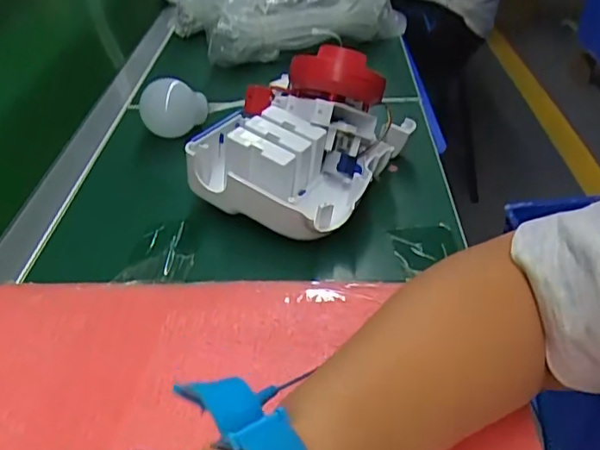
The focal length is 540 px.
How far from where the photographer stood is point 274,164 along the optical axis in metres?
0.425

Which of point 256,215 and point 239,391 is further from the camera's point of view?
point 256,215

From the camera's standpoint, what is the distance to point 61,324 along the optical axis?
368 mm

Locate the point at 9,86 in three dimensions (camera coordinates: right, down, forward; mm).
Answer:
(-743, -353, 1379)

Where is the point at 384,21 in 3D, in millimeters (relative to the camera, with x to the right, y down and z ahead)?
(115, -277, 734)

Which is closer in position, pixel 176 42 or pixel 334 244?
pixel 334 244

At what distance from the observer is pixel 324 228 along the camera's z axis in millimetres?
419

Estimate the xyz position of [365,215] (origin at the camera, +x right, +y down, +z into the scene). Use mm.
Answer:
(58, -8, 478)

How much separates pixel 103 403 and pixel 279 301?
128 millimetres

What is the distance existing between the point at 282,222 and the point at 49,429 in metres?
0.212

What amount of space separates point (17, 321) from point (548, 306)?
333mm

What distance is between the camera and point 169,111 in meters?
0.571

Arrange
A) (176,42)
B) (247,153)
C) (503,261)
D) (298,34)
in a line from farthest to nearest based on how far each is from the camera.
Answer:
(176,42)
(298,34)
(247,153)
(503,261)

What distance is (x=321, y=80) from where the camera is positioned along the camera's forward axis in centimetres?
46.4

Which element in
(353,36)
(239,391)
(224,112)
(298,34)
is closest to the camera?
(239,391)

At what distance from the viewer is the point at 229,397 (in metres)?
0.210

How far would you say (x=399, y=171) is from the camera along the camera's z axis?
51.7cm

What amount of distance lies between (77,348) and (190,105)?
1.032 ft

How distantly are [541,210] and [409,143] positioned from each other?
28.67 inches

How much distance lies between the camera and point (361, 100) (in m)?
0.475

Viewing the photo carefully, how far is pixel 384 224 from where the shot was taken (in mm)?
457

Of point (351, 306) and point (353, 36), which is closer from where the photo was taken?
point (351, 306)

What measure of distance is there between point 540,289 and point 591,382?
0.051 m
